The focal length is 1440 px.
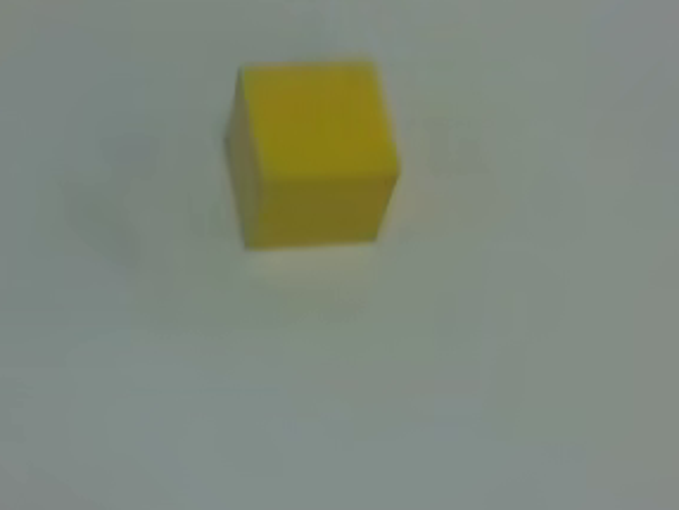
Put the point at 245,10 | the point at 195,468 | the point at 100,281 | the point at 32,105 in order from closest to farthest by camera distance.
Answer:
1. the point at 195,468
2. the point at 100,281
3. the point at 32,105
4. the point at 245,10

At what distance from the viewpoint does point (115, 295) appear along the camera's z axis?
400mm

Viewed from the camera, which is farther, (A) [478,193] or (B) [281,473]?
(A) [478,193]

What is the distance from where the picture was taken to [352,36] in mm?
471

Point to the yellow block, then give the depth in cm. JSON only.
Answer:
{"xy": [312, 153], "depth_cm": 38.6}

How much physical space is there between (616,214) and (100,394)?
6.64 inches

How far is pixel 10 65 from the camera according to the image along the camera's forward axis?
17.42 inches

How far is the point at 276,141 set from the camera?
386 mm

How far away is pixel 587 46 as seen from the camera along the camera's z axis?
19.08 inches

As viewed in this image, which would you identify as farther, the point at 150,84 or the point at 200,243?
the point at 150,84

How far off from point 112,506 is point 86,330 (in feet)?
0.17

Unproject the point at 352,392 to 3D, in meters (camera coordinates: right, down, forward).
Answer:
(0.004, 0.038, 0.394)

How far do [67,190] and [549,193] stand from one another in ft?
0.48

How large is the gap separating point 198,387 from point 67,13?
0.14 meters

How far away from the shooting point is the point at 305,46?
0.47 m

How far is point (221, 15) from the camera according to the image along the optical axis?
0.47 meters

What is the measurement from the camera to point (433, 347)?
0.41 m

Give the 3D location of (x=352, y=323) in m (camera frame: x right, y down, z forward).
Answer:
(0.004, 0.019, 0.407)
